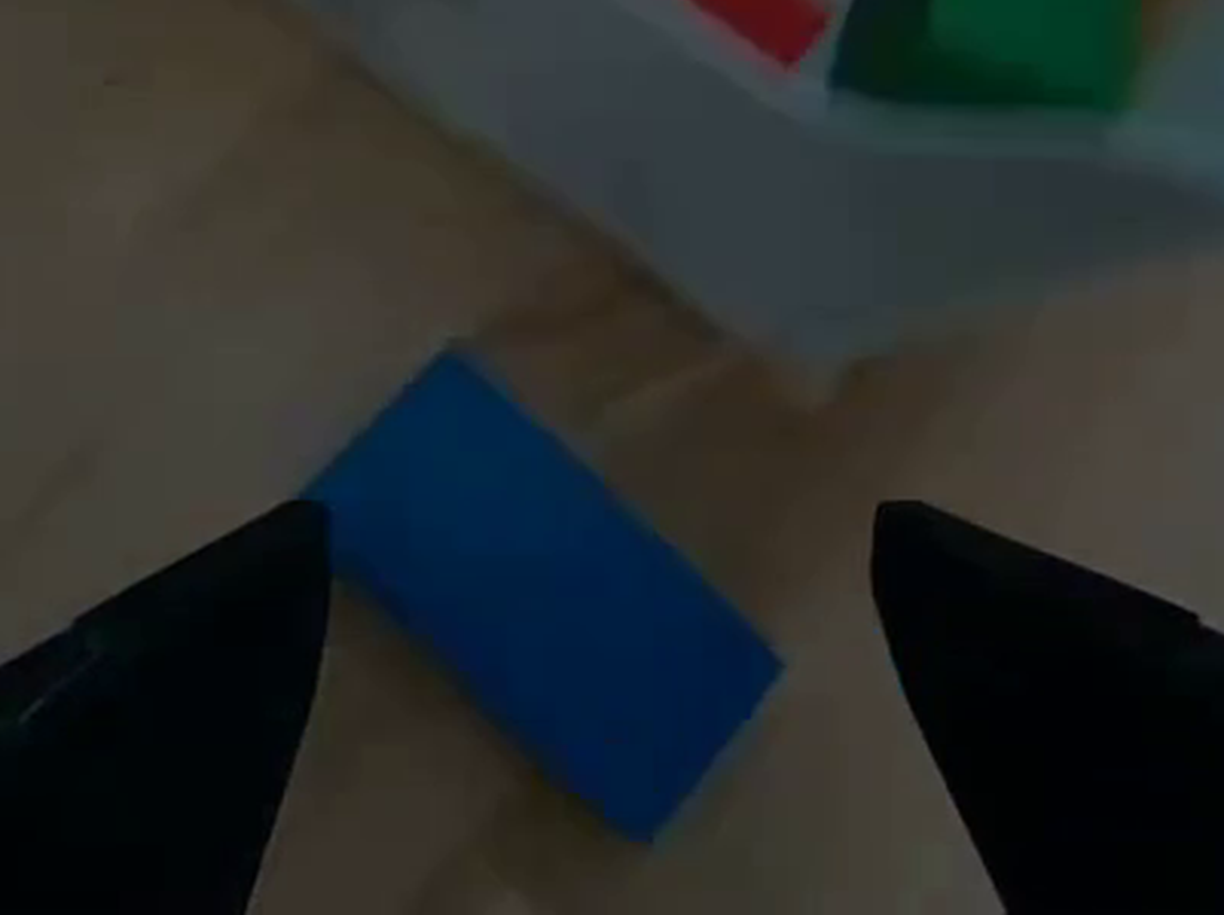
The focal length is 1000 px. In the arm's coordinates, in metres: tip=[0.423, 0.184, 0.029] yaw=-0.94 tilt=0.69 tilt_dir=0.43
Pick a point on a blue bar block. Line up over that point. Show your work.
Blue bar block: at (538, 590)
Going straight down, the gripper lands at: (570, 563)
Gap right in the picture ≈ -0.005 m
Gap up in the picture ≈ -0.003 m
Picture right, in the arm's axes = (cos(yaw), sin(yaw)) = (cos(-0.94), sin(-0.94)) = (0.590, -0.808)
Picture up, in the arm's axes = (-sin(yaw), cos(yaw)) = (0.808, 0.590)
Move = gap right × picture right + gap up × picture up = -0.005 × (0.590, -0.808) + (-0.003) × (0.808, 0.590) = (-0.005, 0.002) m
New position = tip + move = (0.423, 0.184) + (-0.005, 0.002) = (0.418, 0.186) m
Distance to move = √((-0.005)² + 0.002²) = 0.005 m
Lined up before moving (within 0.02 m)? 0.005 < 0.02, so yes
